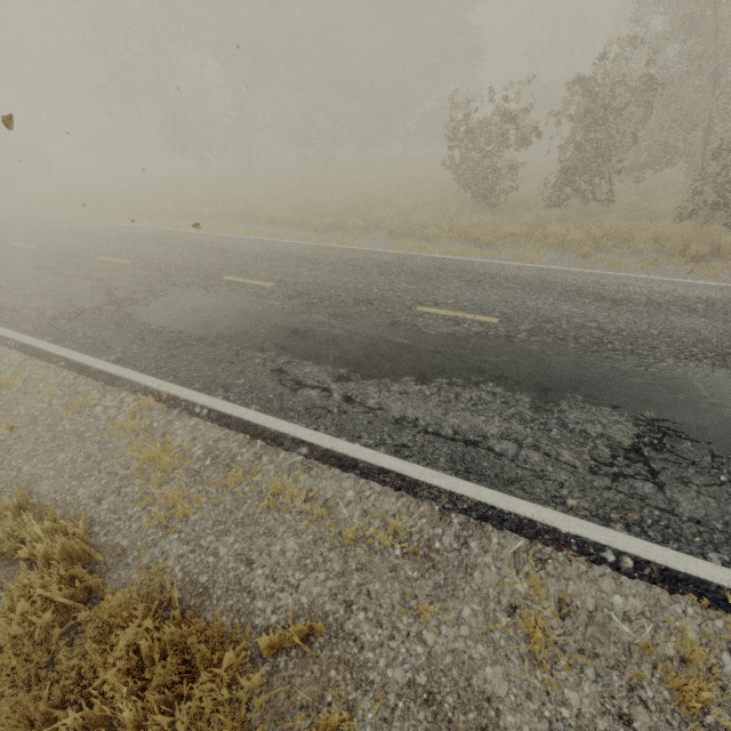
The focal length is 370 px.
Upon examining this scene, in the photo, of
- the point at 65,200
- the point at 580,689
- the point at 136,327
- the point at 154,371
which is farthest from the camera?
the point at 65,200

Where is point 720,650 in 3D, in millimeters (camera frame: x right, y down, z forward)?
(2608, 2095, 2688)

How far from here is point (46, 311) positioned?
790 centimetres

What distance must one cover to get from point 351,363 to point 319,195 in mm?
15784

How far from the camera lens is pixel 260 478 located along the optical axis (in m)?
4.12

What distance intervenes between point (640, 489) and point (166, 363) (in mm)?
6547

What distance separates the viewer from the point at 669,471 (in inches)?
148

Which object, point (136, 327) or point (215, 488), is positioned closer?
point (215, 488)

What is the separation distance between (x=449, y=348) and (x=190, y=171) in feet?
106

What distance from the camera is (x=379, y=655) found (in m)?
2.77

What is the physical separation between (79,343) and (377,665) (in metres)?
7.17

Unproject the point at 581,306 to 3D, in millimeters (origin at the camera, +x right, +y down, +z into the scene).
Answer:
(4050, -1101, 6840)

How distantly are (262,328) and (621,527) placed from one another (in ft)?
19.1

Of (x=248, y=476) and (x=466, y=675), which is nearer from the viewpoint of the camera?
(x=466, y=675)

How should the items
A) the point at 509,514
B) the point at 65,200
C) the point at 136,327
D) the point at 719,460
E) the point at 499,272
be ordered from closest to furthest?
the point at 509,514
the point at 719,460
the point at 136,327
the point at 499,272
the point at 65,200

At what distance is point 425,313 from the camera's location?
685 centimetres

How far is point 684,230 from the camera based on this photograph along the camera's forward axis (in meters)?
9.75

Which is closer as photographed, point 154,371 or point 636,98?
point 154,371

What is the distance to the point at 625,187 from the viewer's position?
690 inches

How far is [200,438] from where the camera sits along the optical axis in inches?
187

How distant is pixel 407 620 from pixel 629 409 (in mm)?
3638

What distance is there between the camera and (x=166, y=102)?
24078mm

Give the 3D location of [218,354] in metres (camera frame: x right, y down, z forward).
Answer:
(-2.44, -0.18, 6.08)
